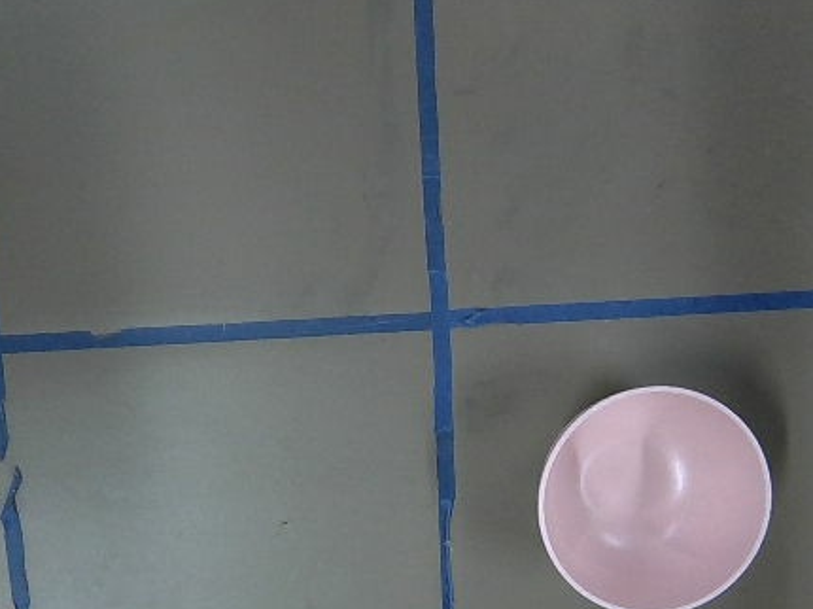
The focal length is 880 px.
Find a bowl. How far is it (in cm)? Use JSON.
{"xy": [655, 488], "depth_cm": 49.1}
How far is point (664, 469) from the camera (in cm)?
48.9
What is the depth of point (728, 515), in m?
0.463
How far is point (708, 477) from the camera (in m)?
0.474
